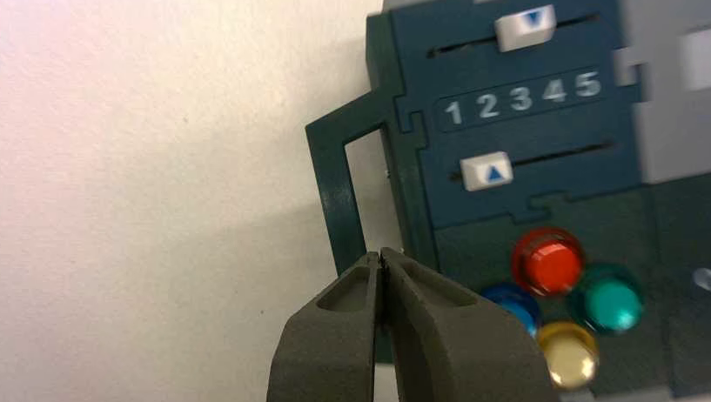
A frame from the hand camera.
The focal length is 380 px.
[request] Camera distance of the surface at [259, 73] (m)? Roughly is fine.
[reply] 0.23 meters
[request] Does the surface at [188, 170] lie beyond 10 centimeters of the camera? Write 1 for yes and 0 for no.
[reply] 1
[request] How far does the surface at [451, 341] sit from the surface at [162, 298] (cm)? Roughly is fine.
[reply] 24 centimeters
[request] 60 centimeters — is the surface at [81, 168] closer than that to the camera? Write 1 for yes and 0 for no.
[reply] 1
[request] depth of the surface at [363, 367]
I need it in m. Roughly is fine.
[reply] 0.07 meters
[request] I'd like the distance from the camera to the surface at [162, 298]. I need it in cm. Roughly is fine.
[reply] 26 centimeters
